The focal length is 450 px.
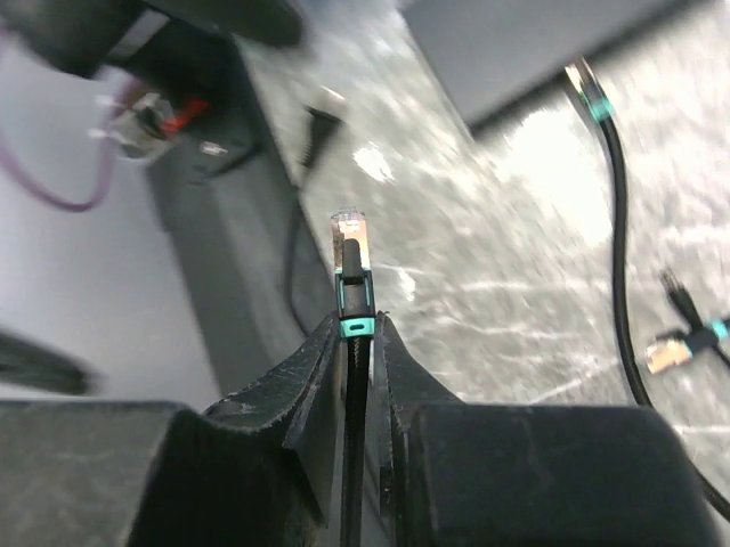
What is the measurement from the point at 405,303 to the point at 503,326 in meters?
0.065

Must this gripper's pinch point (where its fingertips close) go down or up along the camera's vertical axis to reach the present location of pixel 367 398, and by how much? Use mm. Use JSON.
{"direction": "down", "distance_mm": 21}

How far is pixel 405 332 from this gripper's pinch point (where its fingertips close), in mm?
154

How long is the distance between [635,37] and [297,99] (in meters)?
0.231

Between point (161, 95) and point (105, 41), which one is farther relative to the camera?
point (161, 95)

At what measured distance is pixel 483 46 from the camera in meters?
0.275

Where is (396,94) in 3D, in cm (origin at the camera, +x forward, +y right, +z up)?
(31.7, 1.6, 12.6)

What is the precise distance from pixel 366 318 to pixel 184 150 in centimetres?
31.1

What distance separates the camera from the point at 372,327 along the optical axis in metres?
0.135

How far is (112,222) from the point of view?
0.410m

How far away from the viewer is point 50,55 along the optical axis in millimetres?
267

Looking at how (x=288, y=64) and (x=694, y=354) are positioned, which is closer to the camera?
(x=694, y=354)

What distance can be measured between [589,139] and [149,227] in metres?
0.351

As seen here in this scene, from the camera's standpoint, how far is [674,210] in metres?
0.249

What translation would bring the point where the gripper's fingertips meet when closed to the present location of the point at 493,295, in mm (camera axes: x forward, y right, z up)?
(131, 80, 3)

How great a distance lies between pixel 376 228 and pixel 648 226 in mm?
165

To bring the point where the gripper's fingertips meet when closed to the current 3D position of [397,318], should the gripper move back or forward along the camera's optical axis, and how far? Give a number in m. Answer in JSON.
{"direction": "forward", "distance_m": 0.153}

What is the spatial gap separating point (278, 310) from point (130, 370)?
0.160 metres

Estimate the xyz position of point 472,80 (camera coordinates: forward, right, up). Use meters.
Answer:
(0.276, 0.061, 0.118)

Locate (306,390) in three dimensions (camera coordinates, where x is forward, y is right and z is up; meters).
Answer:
(0.085, -0.013, -0.023)

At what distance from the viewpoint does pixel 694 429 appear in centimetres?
23.7

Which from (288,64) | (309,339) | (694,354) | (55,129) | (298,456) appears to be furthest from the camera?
(55,129)

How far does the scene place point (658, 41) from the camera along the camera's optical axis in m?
0.260

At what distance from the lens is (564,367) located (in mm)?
262

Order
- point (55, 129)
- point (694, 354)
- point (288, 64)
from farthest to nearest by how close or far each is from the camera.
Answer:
1. point (55, 129)
2. point (288, 64)
3. point (694, 354)

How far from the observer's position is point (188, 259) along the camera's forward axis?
369 millimetres

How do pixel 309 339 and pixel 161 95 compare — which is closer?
pixel 309 339
